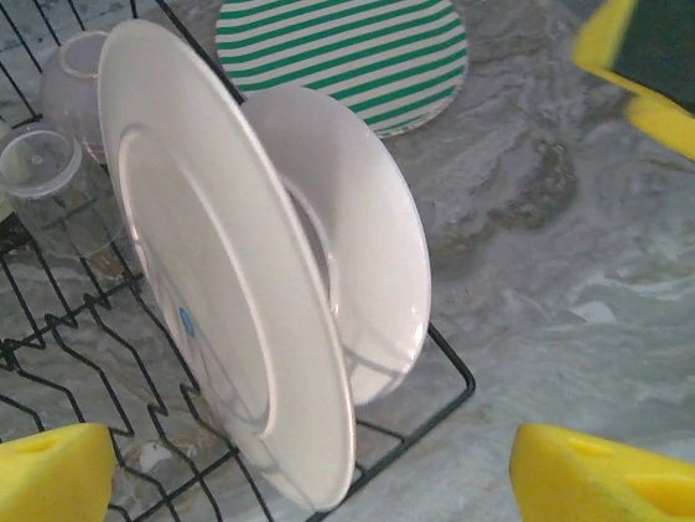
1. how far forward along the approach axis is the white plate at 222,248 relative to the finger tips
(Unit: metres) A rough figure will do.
0.10 m.
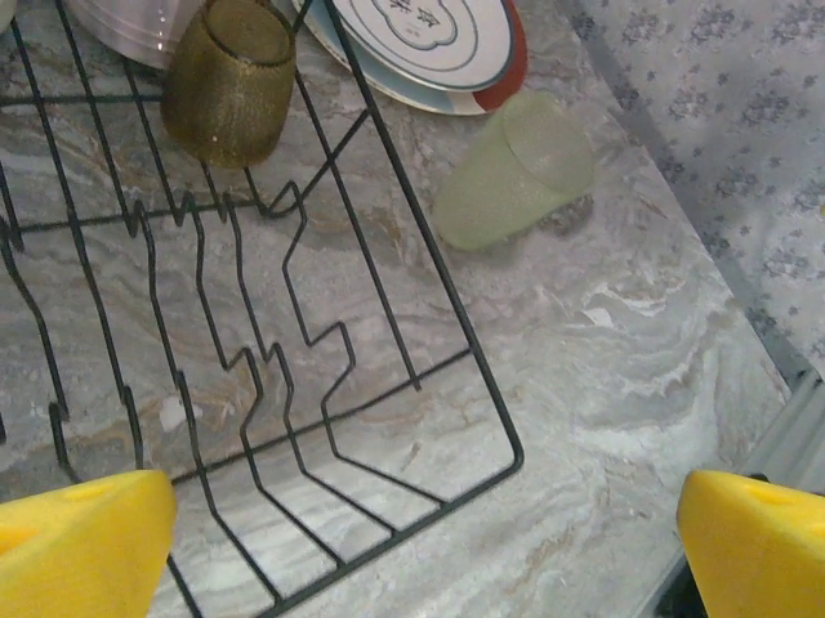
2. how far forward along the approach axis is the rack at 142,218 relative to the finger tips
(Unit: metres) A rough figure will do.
0.23 m.
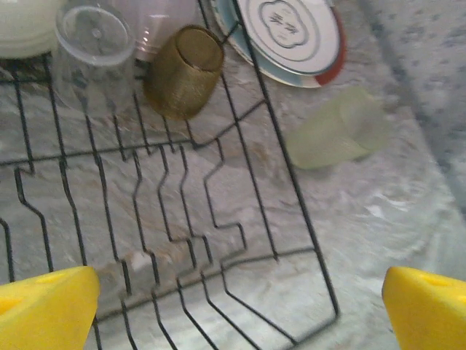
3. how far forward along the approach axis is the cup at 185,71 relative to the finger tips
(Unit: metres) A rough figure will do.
0.20 m.
